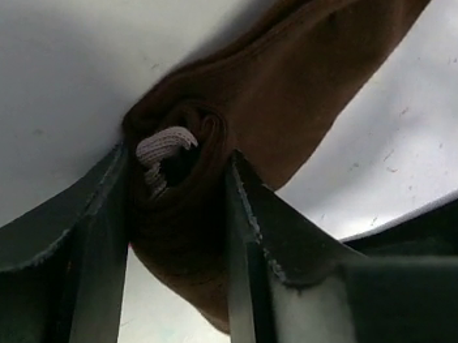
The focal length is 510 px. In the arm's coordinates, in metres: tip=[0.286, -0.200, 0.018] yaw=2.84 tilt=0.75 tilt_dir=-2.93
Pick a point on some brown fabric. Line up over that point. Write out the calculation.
Brown fabric: pixel (266, 97)
Going straight down, the gripper lands at: (178, 157)
Offset right in the image ≈ 0.040 m
Offset up in the image ≈ 0.004 m
Image right, in the arm's axes = (cos(yaw), sin(yaw)) = (cos(2.84), sin(2.84)) = (-0.955, 0.297)
Image up, in the arm's axes = (-sin(yaw), cos(yaw)) = (-0.297, -0.955)
Move = offset right × image right + offset up × image up = 0.040 × (-0.955, 0.297) + 0.004 × (-0.297, -0.955) = (-0.039, 0.008) m
New position = tip + move = (0.286, -0.200) + (-0.039, 0.008) = (0.247, -0.192) m
Distance to move = √((-0.039)² + 0.008²) = 0.040 m
Lined up to begin with (within 0.02 m)? 0.040 ≥ 0.02, so no
